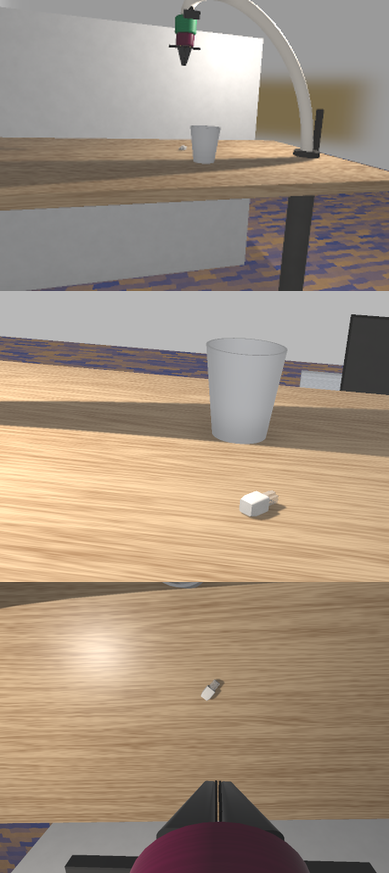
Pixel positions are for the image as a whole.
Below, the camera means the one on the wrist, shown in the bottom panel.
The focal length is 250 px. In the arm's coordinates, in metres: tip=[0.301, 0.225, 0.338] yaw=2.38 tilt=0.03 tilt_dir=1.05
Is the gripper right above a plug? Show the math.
Plug: at (210, 690)
Spot straight below the gripper: (215, 685)
Gap right in the image ≈ -0.009 m
Gap up in the image ≈ -0.008 m
Image right, in the arm's axes = (cos(yaw), sin(yaw)) = (cos(2.38), sin(2.38)) = (-0.724, 0.690)
Image up, in the arm's axes = (-sin(yaw), cos(yaw)) = (-0.690, -0.724)
Move = gap right × image right + gap up × image up = -0.009 × (-0.724, 0.690) + (-0.008) × (-0.690, -0.724) = (0.012, 0.000) m
New position = tip + move = (0.301, 0.225) + (0.012, 0.000) = (0.313, 0.225) m
Distance to move = √(0.012² + 0.000²) = 0.012 m
Lined up (within 0.02 m)? 0.012 < 0.02, so yes
